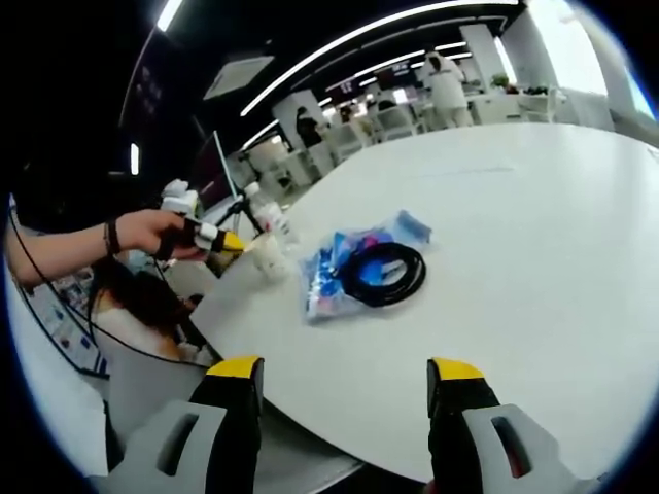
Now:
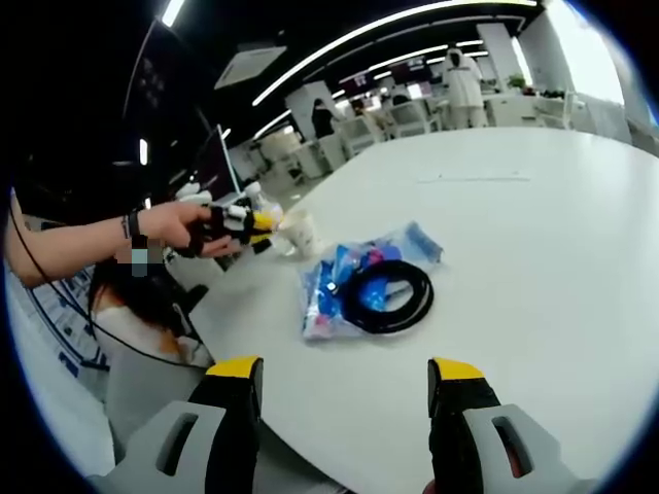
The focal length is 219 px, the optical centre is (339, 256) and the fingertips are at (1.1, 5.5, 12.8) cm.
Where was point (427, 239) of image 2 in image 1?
[417, 222]
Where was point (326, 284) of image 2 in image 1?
[326, 269]
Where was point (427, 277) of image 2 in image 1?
[419, 254]
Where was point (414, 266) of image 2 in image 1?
[406, 246]
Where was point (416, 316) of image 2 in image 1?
[411, 288]
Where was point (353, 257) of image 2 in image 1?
[350, 243]
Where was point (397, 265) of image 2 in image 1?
[391, 246]
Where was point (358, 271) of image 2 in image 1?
[355, 253]
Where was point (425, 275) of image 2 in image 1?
[417, 253]
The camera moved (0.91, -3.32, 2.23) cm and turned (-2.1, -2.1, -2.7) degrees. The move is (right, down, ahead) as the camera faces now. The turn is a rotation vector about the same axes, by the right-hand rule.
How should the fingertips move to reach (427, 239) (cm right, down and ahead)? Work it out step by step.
Match in image 1: (417, 222)
Lens distortion: small
Without the rotation = (417, 222) rotated by (2.1, 2.1, 2.7) degrees = (428, 217)
Disparity in y = 217 - 239 = -22 px
Pixels from centre = 217 - 256 = -39 px
Depth = (focal length × move down - pixels from centre × move ahead) / disparity = (219 × (-3.32) - (-39) × 2.23) / (-22) = (-727.08 - (-86.97)) / (-22) = -640.11 / (-22) = 29.1 cm
Right of the camera ≈ 12.5 cm
Down from the camera ≈ -2.5 cm
Offset = (right, down, depth) - fingertips = (12.5, -2.5, 29.1) - (1.1, 5.5, 12.8) = (11.4, -8.0, 16.3) cm
Is that point where the fingertips would close? no
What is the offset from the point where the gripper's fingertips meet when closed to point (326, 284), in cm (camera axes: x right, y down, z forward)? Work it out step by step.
Match in image 1: (326, 269)
Lens distortion: small
Without the rotation = (326, 269) rotated by (2.1, 2.1, 2.7) degrees = (334, 261)
Disparity in y = 261 - 284 = -23 px
Pixels from centre = 261 - 256 = 5 px
Depth = (focal length × move down - pixels from centre × move ahead) / disparity = (219 × (-3.32) - 5 × 2.23) / (-23) = (-727.08 - 11.15) / (-23) = -738.23 / (-23) = 32.1 cm
Right of the camera = (x - centre x) × depth / focal length = (326 - 339) × 32.1 / 219 = -1.9 cm
Down from the camera = (y - centre y) × depth / focal length = (284 - 256) × 32.1 / 219 = 4.1 cm
Offset = (right, down, depth) - fingertips = (-1.9, 4.1, 32.1) - (1.1, 5.5, 12.8) = (-3.0, -1.4, 19.3) cm
Is that point where the fingertips would close? no
